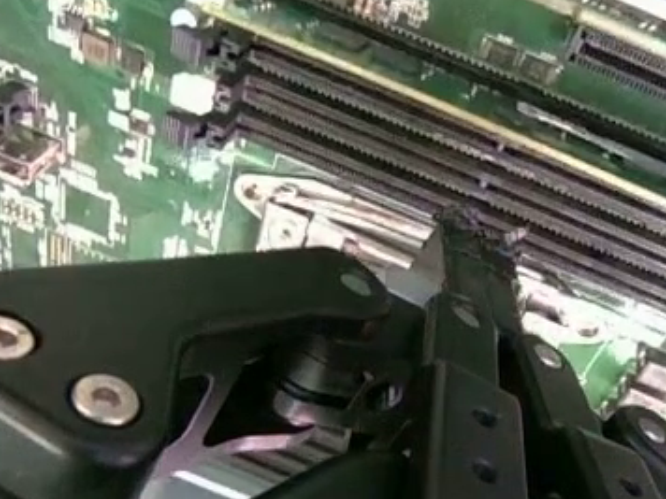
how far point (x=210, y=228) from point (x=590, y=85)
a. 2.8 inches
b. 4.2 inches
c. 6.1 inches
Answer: b
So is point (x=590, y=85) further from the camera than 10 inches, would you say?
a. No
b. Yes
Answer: a
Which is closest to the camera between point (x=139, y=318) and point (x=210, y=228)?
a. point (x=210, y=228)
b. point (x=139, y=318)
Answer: b
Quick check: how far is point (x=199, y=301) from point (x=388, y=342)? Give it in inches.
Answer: 1.3 inches
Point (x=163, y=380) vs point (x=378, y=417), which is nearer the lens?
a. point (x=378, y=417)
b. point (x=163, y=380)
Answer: b
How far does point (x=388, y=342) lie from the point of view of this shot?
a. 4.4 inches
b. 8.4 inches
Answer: a
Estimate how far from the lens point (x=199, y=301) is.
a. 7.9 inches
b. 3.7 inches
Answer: b
